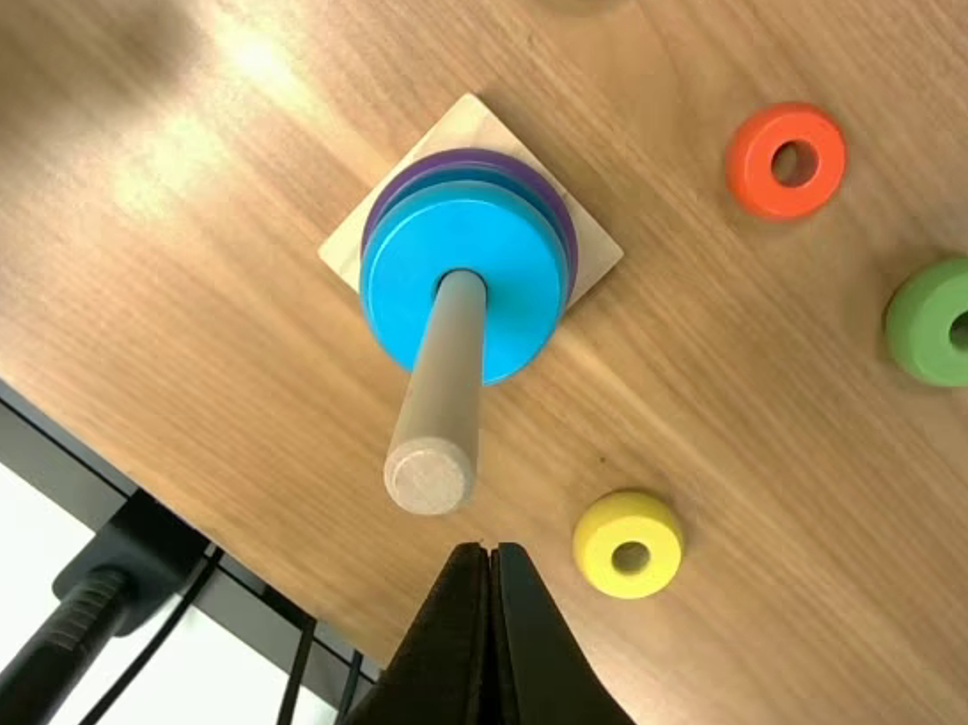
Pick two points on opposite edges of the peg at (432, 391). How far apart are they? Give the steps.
Actual size ≈ 1.3 cm
Edges: (406, 389), (478, 397)
Apparent size = √((478 − 406)² + (397 − 389)²) = 72 px
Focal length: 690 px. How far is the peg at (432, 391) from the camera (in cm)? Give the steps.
Distance from the camera = focal length × actual size / apparent size = 690 × 1.3 / 72 = 12.5 cm
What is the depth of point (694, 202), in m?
0.274
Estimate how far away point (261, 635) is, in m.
0.356
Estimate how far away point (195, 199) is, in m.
0.273
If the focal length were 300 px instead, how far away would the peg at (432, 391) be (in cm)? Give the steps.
Distance from the camera = focal length × actual size / apparent size = 300 × 1.3 / 72 = 5.4 cm
